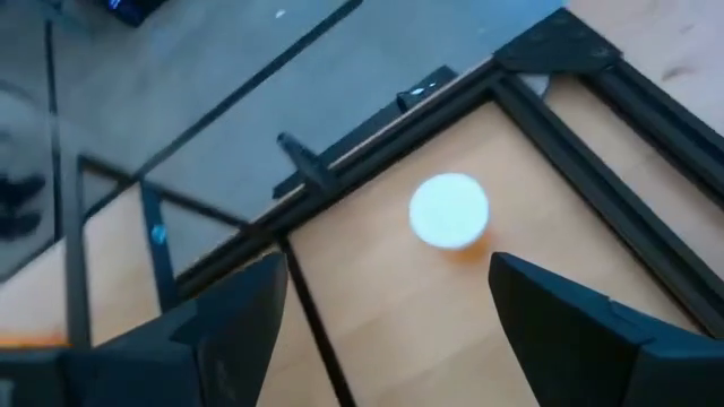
[request] How far back from the lens is the orange bottle located at (450, 211)? Give it in mm. Just the number.
[reply] 209
[request] Depth reading at pixel (370, 292)? Give it in mm. Just the number.
[reply] 284
[request] Find the distance between the orange bottle located at (450, 211) and pixel (637, 96). Give it in mm. Just the number.
[reply] 147
[request] What's the camera depth reading for pixel (620, 61)? Give it in mm. Just the number.
[reply] 239
[request] Going by depth from the camera, is pixel (236, 358) the nearer one relative to pixel (32, 243)?
[reply] Yep.
